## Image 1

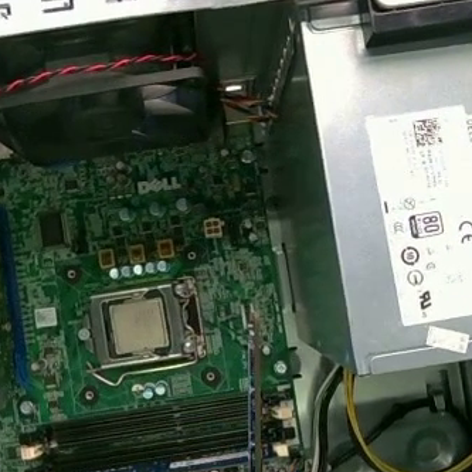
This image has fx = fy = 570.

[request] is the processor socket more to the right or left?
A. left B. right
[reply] A.
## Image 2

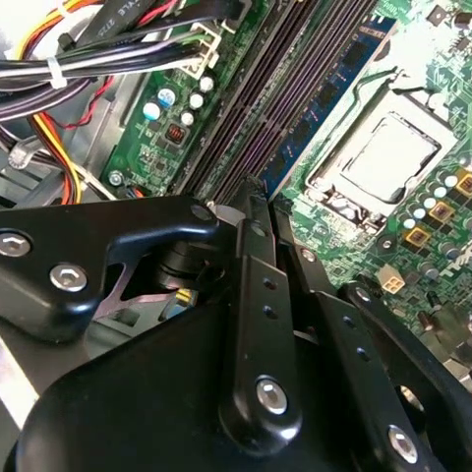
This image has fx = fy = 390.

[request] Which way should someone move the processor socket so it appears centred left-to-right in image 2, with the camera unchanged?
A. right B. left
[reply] B.
